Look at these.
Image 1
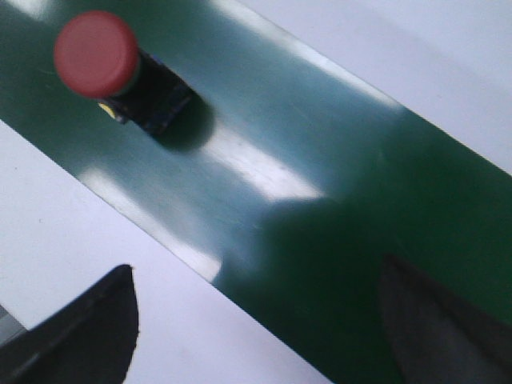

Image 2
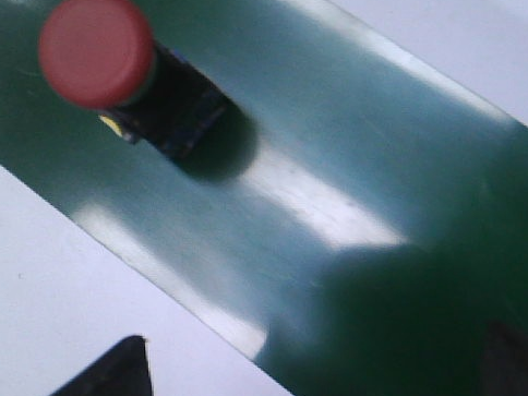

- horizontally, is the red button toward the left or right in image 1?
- left
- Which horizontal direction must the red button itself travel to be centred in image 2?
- right
